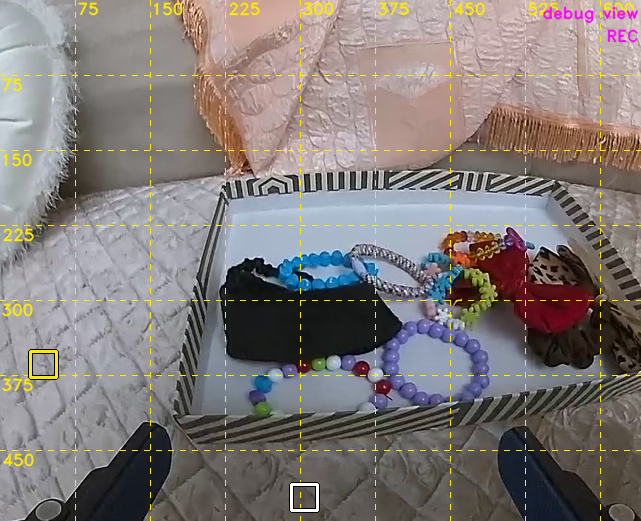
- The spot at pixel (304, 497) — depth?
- approximately 6.9 inches
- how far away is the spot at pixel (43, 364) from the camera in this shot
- approximately 9.8 inches
